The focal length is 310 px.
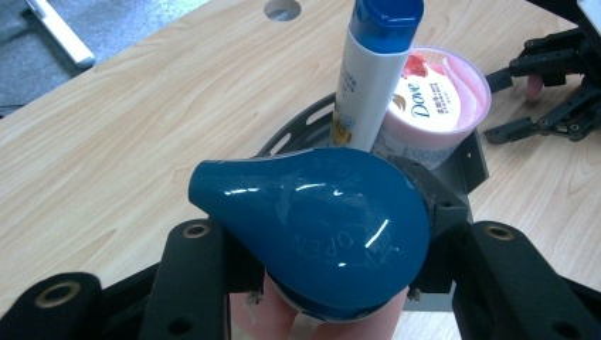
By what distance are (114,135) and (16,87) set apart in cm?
125.0

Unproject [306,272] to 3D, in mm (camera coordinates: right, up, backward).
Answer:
(1, -23, -69)

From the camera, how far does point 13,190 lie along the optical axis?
0.293 metres

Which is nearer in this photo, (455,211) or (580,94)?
(455,211)

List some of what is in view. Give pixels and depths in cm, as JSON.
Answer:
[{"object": "white bottle", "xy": [369, 78], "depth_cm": 18.6}, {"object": "glossy blue flip cap", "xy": [319, 220], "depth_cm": 6.9}, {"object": "tub", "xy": [435, 99], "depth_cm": 25.0}]

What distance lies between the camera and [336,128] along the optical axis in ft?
0.824

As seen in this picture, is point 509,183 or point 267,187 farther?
point 509,183

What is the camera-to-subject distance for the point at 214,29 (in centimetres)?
39.3

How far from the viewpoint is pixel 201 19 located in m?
0.402

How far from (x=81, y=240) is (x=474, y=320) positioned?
311 millimetres

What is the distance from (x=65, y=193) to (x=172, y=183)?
101 millimetres

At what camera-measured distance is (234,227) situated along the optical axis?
77 millimetres

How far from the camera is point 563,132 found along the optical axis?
26.9cm

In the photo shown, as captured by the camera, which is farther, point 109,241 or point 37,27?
point 37,27

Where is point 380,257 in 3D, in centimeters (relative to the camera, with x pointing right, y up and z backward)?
(1.8, -1.9, -6.8)

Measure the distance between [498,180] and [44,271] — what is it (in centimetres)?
41.9

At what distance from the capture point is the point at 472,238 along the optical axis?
7.1cm

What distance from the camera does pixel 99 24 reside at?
1317mm
